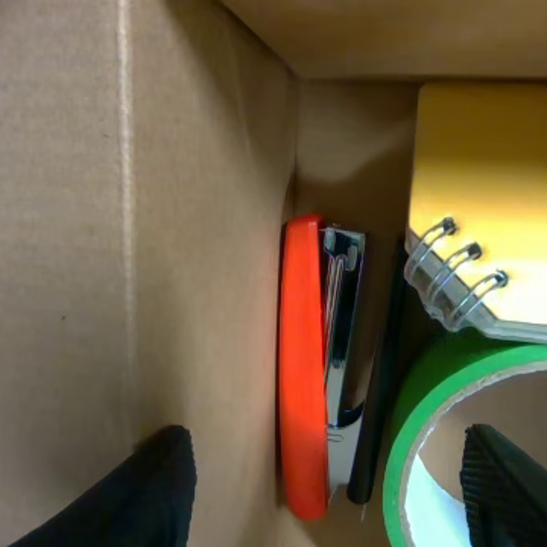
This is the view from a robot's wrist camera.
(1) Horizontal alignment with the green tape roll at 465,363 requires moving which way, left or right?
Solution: right
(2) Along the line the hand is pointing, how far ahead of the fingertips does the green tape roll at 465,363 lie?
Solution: 3.0 centimeters
